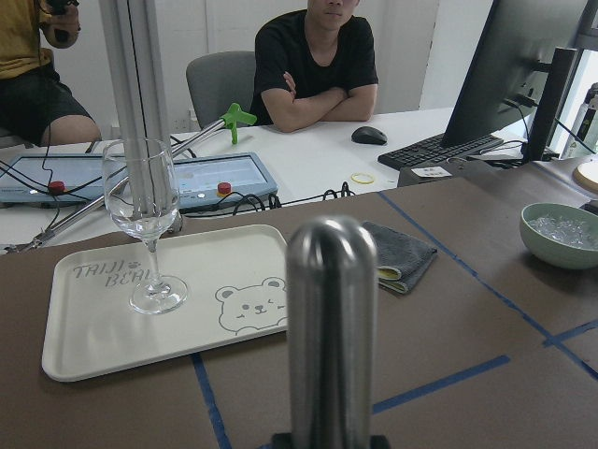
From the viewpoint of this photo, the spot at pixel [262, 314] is 52 cm away.
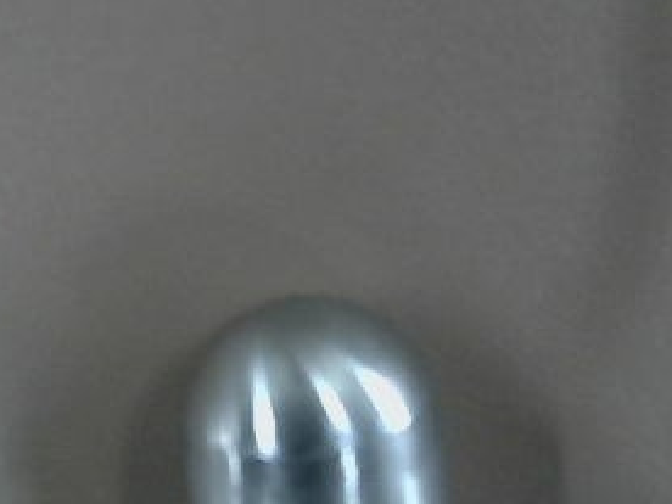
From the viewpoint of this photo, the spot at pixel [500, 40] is 11 cm away.
